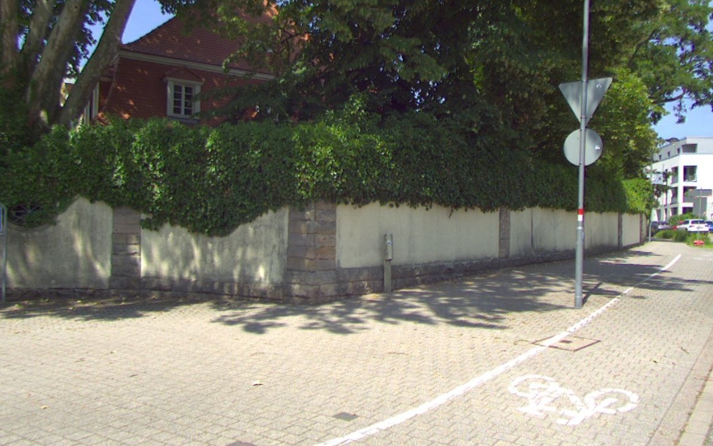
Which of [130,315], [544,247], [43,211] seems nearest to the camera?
[130,315]

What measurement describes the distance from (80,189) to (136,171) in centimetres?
124

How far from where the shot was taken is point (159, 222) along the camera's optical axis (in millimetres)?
11480

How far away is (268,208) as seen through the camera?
1067cm

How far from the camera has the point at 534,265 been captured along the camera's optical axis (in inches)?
623

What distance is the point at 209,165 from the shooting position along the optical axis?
10.9m

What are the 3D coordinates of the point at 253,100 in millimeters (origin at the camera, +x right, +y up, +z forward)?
(-2526, 2896, 14357)

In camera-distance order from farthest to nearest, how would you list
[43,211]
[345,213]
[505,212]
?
1. [505,212]
2. [43,211]
3. [345,213]

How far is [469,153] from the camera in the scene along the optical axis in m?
13.3

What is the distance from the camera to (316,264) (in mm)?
10099

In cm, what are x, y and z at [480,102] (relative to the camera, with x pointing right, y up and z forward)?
(278, 261, 1339)

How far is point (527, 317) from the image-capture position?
29.0ft

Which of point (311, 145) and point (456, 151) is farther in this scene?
point (456, 151)

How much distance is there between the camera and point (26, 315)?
30.7ft

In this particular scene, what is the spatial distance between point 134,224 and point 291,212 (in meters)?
3.51

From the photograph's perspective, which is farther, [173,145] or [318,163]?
[173,145]

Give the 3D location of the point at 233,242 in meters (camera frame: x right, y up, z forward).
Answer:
(-2.34, -0.35, 11.08)

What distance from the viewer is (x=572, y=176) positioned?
18.0 metres

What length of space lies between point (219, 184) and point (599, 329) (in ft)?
22.3

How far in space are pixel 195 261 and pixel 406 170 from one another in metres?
4.47

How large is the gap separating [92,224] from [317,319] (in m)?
5.74

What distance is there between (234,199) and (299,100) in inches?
139
